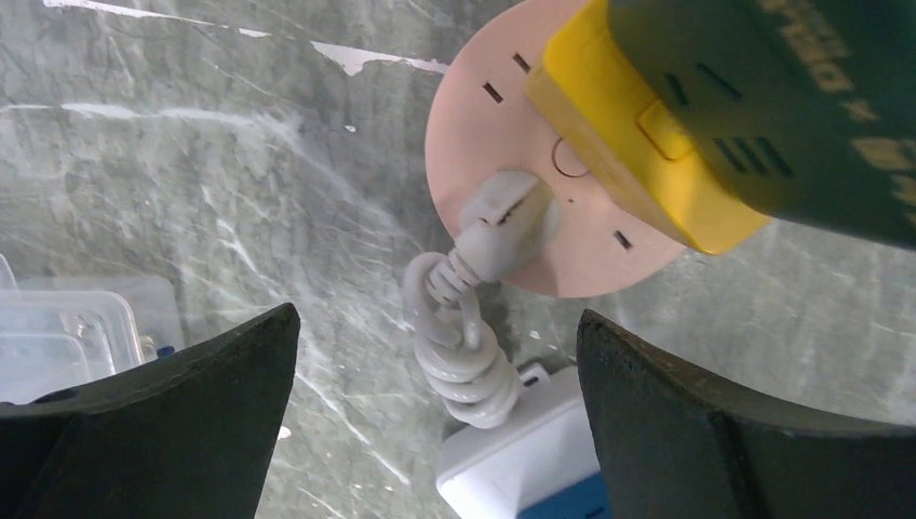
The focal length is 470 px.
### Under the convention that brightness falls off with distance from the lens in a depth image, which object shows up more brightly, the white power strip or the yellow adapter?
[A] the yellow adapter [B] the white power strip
A

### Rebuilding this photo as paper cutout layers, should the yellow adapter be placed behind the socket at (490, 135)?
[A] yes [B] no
B

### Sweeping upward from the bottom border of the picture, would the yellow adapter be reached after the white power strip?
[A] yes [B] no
A

